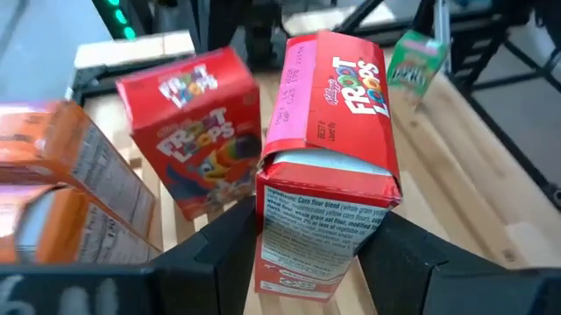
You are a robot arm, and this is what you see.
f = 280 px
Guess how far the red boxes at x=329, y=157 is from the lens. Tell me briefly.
Estimated at 7.6 centimetres.

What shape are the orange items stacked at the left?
rectangular boxes

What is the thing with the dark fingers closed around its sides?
a small cereal box

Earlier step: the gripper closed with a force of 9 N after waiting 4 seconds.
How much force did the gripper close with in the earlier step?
The gripper closed with a force of 9 N.

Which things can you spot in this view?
small cereal boxes, black gripper fingers, a wooden surface, dark metal framework

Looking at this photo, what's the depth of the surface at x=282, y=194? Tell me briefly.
Its depth is about 7.6 centimetres.

